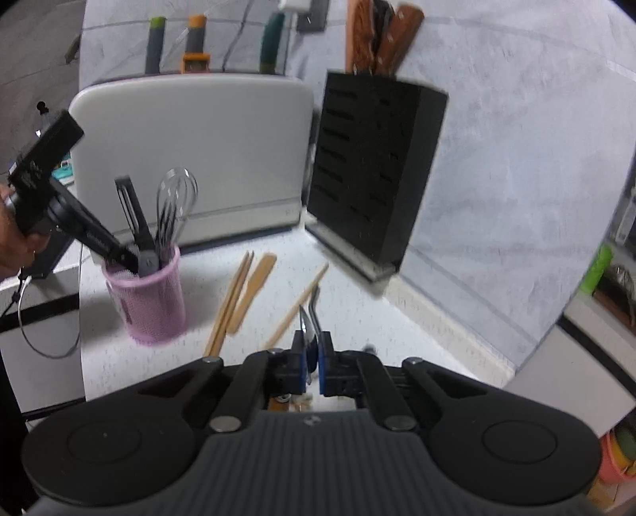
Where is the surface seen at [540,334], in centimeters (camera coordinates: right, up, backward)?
(25.2, -7.4, -25.9)

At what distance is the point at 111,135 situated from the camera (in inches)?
11.13

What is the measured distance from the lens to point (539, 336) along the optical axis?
0.260m

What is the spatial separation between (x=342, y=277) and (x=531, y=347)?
11.58 inches

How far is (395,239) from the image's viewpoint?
0.367 meters

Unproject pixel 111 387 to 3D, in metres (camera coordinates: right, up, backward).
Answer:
(-0.220, -0.128, -0.244)

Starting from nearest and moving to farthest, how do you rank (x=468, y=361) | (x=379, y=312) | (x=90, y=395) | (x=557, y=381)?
(x=90, y=395) < (x=468, y=361) < (x=379, y=312) < (x=557, y=381)

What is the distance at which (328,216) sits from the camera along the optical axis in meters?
0.432

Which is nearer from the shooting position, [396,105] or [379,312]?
[396,105]

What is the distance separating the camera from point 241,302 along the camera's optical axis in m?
0.385

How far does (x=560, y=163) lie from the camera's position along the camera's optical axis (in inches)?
7.91

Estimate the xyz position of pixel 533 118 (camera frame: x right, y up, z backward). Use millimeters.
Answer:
(216, 150, -208)

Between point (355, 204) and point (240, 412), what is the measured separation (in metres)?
0.346

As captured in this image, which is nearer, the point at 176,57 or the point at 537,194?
the point at 537,194

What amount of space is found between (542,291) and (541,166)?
13.1 centimetres

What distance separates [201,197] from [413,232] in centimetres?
31.3

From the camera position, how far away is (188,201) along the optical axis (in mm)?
409

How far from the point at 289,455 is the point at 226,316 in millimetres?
332

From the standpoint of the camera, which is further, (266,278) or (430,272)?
(266,278)

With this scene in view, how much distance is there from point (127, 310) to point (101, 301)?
0.125m

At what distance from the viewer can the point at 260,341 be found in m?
0.336

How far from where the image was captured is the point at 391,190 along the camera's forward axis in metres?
0.324

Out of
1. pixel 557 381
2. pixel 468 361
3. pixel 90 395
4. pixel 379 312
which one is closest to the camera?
pixel 90 395
